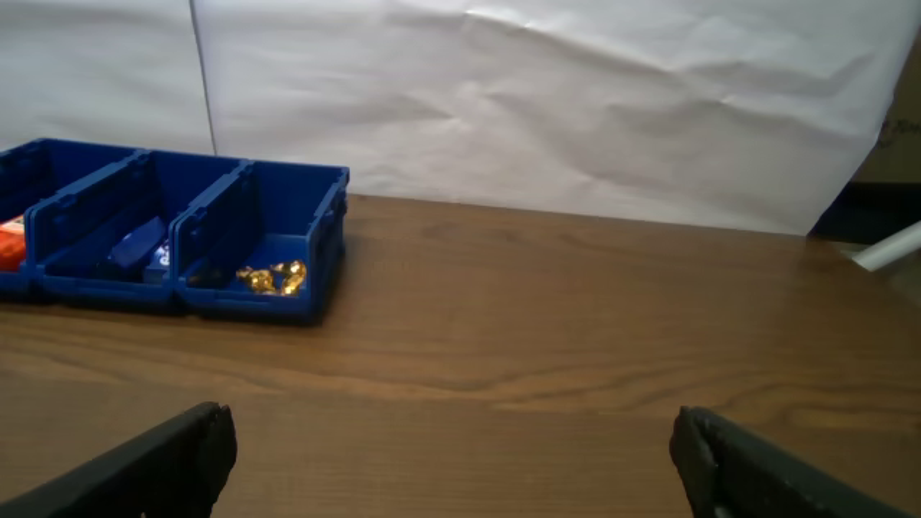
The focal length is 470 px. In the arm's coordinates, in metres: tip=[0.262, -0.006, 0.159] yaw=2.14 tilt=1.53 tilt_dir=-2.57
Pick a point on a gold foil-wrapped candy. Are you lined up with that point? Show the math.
Gold foil-wrapped candy: at (256, 279)
Where the gripper would land if lowered straight down: below the picture
Error right in the picture: about -0.162 m
Error up in the picture: about 0.263 m
Picture right, in the arm's axes = (cos(yaw), sin(yaw)) = (cos(2.14), sin(2.14)) = (-0.539, 0.842)
Picture up, in the arm's axes = (-sin(yaw), cos(yaw)) = (-0.842, -0.539)
Move = error right * picture right + error up * picture up = -0.162 * (-0.539, 0.842) + 0.263 * (-0.842, -0.539) = (-0.134, -0.278) m
Target = tip + move = (0.262, -0.006) + (-0.134, -0.278) = (0.128, -0.284) m
Length of the move = sqrt((-0.134)^2 + (-0.278)^2) = 0.309 m
Lined up (within 0.02 m)? 0.309 >= 0.02, so no
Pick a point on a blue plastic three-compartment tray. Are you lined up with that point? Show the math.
Blue plastic three-compartment tray: at (253, 210)
Where the gripper would land if lowered straight down: below the picture
Error right in the picture: about -0.193 m
Error up in the picture: about 0.343 m
Picture right, in the arm's axes = (cos(yaw), sin(yaw)) = (cos(2.14), sin(2.14)) = (-0.539, 0.842)
Picture up, in the arm's axes = (-sin(yaw), cos(yaw)) = (-0.842, -0.539)
Move = error right * picture right + error up * picture up = -0.193 * (-0.539, 0.842) + 0.343 * (-0.842, -0.539) = (-0.185, -0.347) m
Target = tip + move = (0.262, -0.006) + (-0.185, -0.347) = (0.077, -0.353) m
Length of the move = sqrt((-0.185)^2 + (-0.347)^2) = 0.393 m
Lined up (within 0.02 m)? 0.393 >= 0.02, so no
